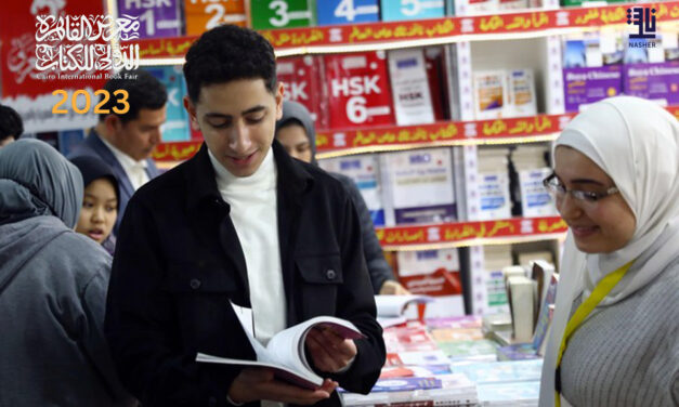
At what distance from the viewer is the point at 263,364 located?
1.29 m

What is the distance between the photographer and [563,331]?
5.83 feet

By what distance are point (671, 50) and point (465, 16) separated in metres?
1.22

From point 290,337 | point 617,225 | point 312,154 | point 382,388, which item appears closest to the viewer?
point 290,337

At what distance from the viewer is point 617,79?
434cm

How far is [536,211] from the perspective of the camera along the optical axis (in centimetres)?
443

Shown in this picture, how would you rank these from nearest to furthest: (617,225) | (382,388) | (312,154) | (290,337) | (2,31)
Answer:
1. (290,337)
2. (617,225)
3. (382,388)
4. (312,154)
5. (2,31)

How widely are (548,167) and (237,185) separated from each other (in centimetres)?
322

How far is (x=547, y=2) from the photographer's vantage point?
4234 millimetres

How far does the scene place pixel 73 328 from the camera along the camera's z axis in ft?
5.70

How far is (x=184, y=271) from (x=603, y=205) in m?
0.86

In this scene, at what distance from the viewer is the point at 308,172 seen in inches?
64.2

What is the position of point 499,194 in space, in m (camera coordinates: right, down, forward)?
(0.91, -0.05, 4.42)

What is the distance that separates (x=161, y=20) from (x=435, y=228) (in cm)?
191

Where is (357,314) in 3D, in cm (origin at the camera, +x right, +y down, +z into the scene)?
(4, 23, 160)

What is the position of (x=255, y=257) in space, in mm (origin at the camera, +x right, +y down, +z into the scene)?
(-168, 106, 1549)

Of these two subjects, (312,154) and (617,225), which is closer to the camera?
(617,225)

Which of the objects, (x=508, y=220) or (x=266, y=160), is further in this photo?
(x=508, y=220)

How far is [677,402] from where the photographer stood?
1.45 metres

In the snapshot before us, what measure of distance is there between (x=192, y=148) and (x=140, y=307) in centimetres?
281

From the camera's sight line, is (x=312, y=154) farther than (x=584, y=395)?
Yes

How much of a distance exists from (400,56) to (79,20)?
1747 mm

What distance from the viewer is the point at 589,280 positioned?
179cm
